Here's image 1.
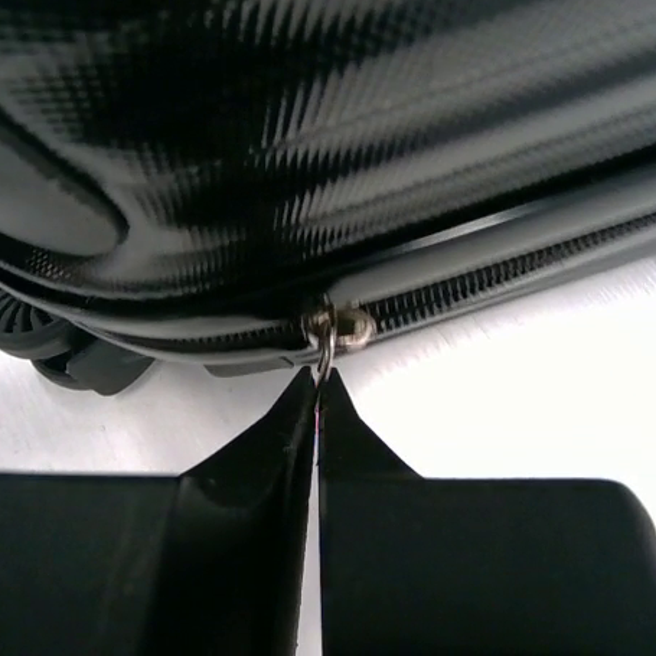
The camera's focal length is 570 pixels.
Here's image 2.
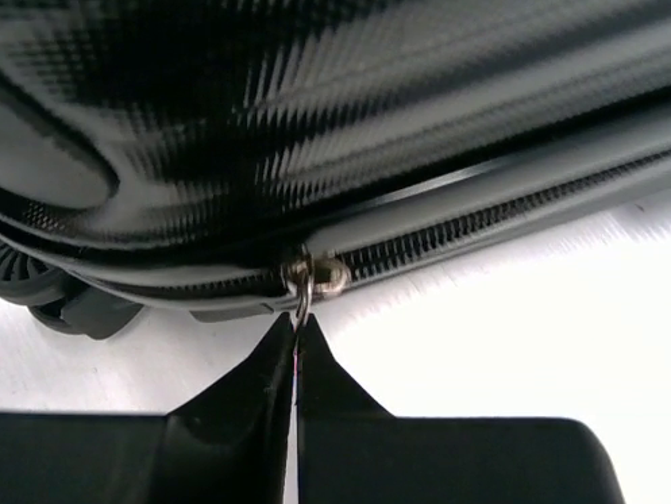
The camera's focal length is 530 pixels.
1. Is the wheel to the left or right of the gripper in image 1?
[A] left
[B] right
[A] left
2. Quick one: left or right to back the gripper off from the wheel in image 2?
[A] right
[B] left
[A] right
